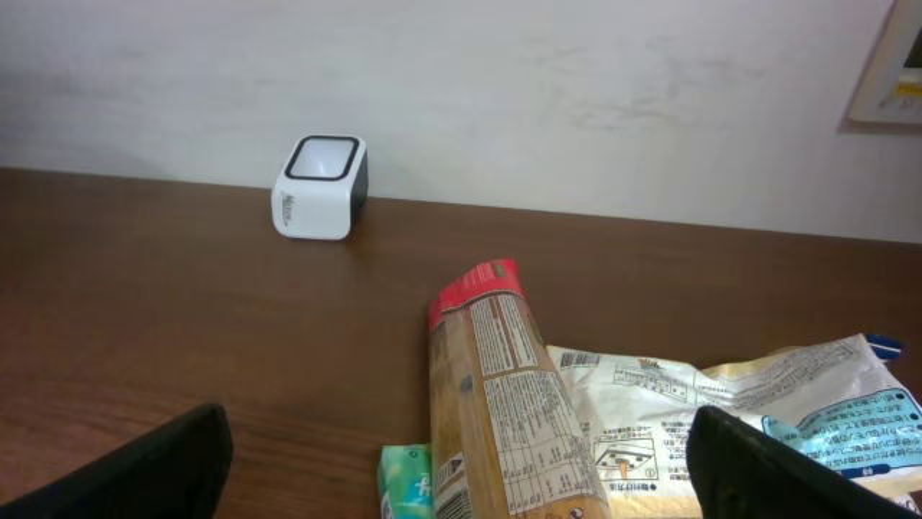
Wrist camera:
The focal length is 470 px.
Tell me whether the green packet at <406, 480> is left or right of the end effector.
left

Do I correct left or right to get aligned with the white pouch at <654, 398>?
right

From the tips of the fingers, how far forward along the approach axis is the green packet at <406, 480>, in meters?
0.104 meters

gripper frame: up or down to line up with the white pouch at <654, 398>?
down

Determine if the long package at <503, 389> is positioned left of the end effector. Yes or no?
no

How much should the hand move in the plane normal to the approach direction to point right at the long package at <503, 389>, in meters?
0.025 meters to the right, 0.100 meters down

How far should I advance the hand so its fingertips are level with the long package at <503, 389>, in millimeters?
131 millimeters

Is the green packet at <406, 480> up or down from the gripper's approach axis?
down

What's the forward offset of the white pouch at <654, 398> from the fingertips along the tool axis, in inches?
5.4 inches

